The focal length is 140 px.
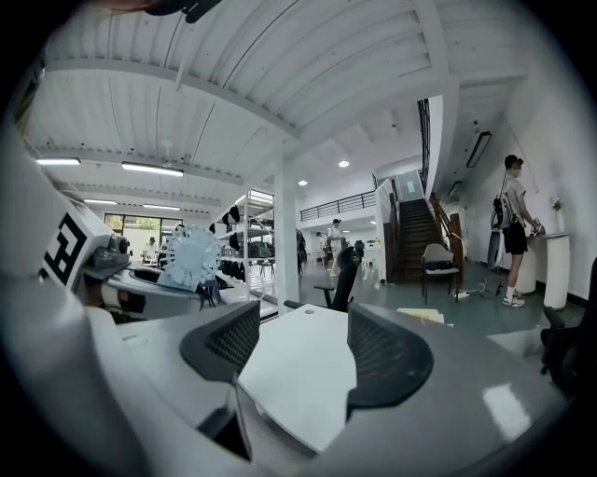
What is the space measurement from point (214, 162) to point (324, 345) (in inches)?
127.05

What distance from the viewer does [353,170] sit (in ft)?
21.973

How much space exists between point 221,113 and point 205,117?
249mm

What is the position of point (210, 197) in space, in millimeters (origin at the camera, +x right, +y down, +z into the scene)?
(-2992, -1150, 4028)

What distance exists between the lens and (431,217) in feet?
12.257

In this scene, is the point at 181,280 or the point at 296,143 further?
the point at 296,143

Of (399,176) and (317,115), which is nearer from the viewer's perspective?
(317,115)

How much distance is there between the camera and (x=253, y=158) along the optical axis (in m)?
2.449

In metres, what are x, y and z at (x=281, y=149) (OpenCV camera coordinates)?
(-0.340, -1.362, 2.070)

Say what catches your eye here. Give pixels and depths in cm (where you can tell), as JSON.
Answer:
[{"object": "tabletop", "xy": [299, 368]}, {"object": "fan", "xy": [191, 257], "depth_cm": 12.5}]

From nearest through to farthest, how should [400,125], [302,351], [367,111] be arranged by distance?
[302,351] < [367,111] < [400,125]

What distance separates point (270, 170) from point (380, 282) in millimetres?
3247

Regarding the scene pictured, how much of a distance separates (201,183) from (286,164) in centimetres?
263.3

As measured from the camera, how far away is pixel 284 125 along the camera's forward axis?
163.1 centimetres

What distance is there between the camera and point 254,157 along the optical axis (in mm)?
2422

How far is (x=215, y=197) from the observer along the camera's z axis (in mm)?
4086

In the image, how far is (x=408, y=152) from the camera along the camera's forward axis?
4.942 meters

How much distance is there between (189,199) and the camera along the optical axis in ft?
12.086
